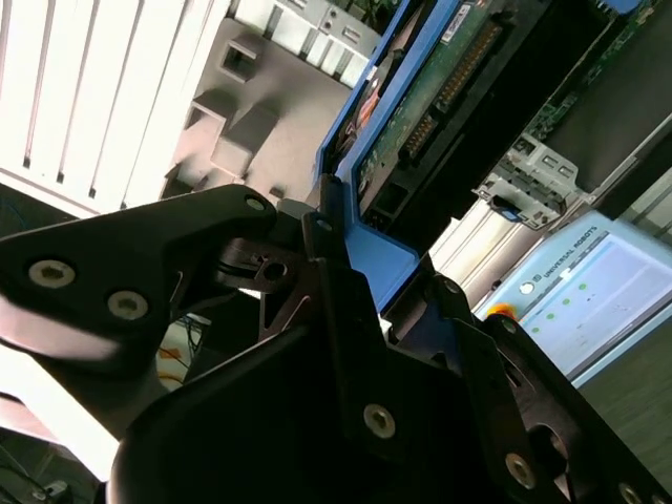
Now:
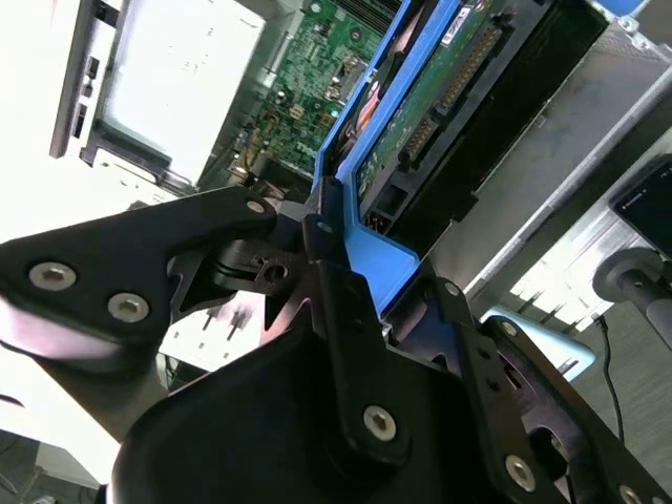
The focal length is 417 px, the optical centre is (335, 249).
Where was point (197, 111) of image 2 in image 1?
out of view
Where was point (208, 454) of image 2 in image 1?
on the gripper
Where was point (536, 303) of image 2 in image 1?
[649, 217]
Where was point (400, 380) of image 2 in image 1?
on the gripper
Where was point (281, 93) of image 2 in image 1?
out of view
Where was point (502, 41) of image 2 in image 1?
moved
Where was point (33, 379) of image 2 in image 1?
on the gripper
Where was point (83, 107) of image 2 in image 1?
out of view
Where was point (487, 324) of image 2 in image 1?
on the gripper
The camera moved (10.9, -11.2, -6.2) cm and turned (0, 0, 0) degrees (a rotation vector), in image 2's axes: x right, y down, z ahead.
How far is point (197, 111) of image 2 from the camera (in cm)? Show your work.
In image 1: out of view, so can't triangulate
Estimated depth ≈ 28.9 cm
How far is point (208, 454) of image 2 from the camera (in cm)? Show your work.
In image 1: it moves with the camera, so can't triangulate
Estimated depth ≈ 5.7 cm
